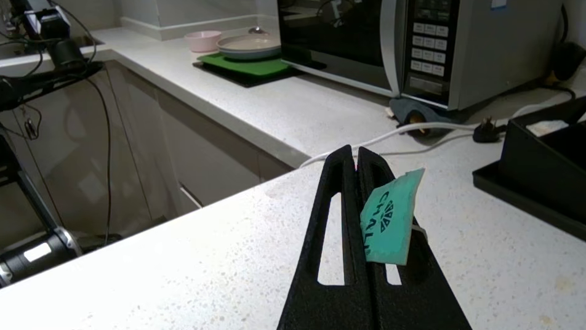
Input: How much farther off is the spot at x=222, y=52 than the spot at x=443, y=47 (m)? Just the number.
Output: 0.467
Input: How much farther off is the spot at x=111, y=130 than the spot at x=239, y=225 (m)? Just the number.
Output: 1.060
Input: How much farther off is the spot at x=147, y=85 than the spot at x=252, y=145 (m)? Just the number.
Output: 0.479
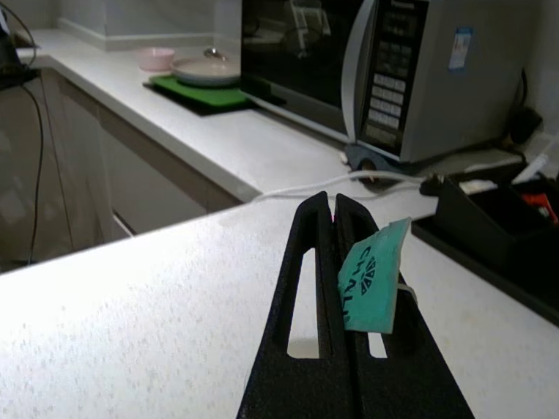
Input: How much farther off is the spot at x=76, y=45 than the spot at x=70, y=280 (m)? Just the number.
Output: 1.107
